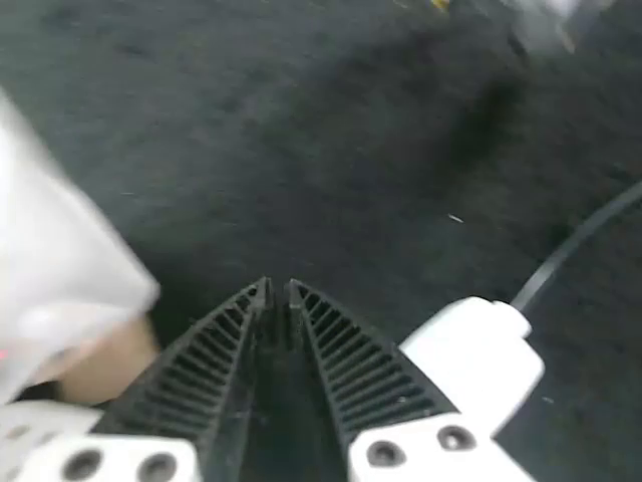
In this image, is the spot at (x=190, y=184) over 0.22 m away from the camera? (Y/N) N
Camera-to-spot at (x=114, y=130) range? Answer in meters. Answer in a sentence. As far as I can tell, the spot at (x=114, y=130) is 0.172 m from the camera.
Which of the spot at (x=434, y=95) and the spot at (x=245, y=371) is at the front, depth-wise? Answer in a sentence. The spot at (x=434, y=95) and the spot at (x=245, y=371) differ in depth, and the closer of them is the spot at (x=245, y=371).
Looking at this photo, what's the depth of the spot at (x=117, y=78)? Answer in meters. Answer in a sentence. The distance between the lens and the spot at (x=117, y=78) is 0.179 m.
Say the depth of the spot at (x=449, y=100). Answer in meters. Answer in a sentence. The distance between the lens and the spot at (x=449, y=100) is 0.176 m.
